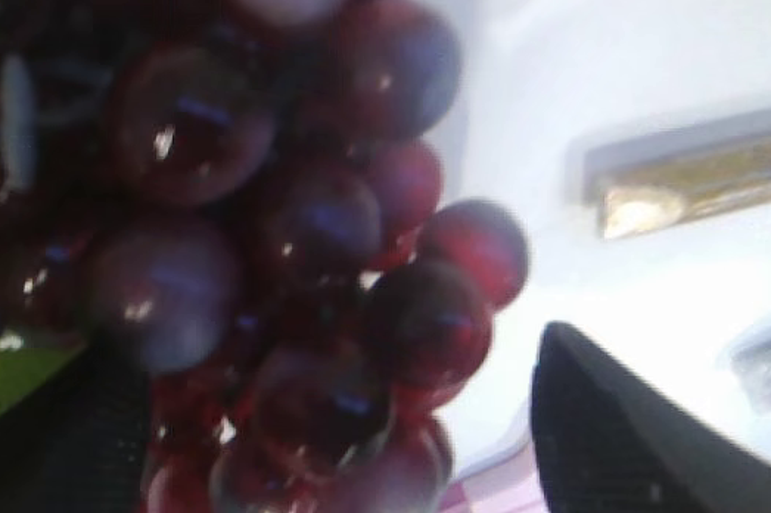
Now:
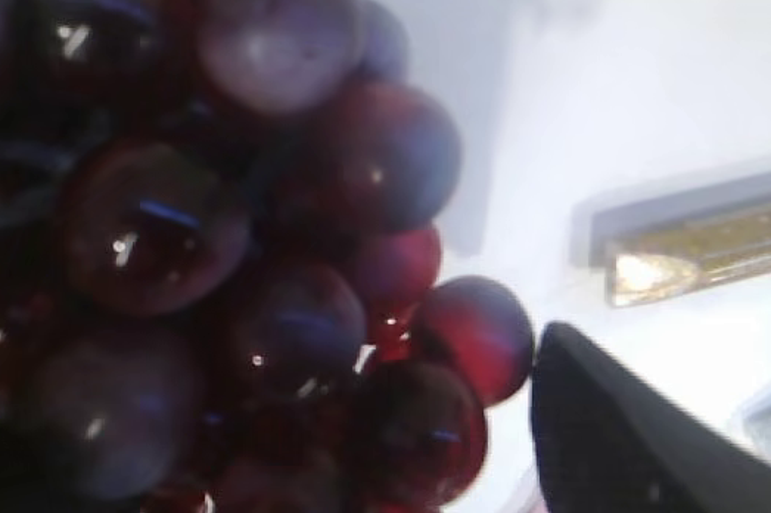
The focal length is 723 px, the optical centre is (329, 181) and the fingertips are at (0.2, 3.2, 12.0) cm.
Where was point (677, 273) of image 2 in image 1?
[665, 206]
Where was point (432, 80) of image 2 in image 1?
out of view
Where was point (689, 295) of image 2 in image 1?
[678, 227]
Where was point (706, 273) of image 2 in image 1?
[693, 206]
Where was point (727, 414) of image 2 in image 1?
[716, 353]
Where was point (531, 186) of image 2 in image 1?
[526, 121]
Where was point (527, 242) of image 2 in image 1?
[522, 176]
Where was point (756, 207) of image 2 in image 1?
[742, 143]
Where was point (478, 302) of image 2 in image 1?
[480, 215]
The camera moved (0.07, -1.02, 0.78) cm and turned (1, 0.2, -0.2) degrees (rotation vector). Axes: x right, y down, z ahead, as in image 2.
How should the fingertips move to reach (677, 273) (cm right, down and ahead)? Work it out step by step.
Same point in image 1: (665, 206)
Lens distortion: small
Corrected for the turn = (665, 206) rotated by (-1, -0.2, 0.2) degrees = (662, 220)
Shift in y = 220 - 273 = -53 px
Pixels from centre = 220 - 181 = 39 px
Depth = (focal length * move down - pixels from centre * move ahead) / shift = (723 * (-1.02) - 39 * 0.78) / (-53) = (-737.46 - 30.42) / (-53) = -767.88 / (-53) = 14.5 cm
Right of the camera = (x - centre x) * depth / focal length = (677 - 329) * 14.5 / 723 = 7.0 cm
Down from the camera = (y - centre y) * depth / focal length = (273 - 181) * 14.5 / 723 = 1.8 cm
From the fingertips = (right, down, depth) - fingertips = (7.0, 1.8, 14.5) - (0.2, 3.2, 12.0) = (6.8, -1.4, 2.5) cm
Is that point where the fingertips would close? no
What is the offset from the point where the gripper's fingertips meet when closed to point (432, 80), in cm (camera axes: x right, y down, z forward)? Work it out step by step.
Same point in image 1: out of view, so can't triangulate
Depth: about 12.3 cm
Right of the camera = (x - centre x) * depth / focal length = (432 - 329) * 12.3 / 723 = 1.8 cm
Down from the camera = (y - centre y) * depth / focal length = (80 - 181) * 12.3 / 723 = -1.7 cm
From the fingertips = (right, down, depth) - fingertips = (1.8, -1.7, 12.3) - (0.2, 3.2, 12.0) = (1.6, -4.9, 0.3) cm
Is that point where the fingertips would close? no
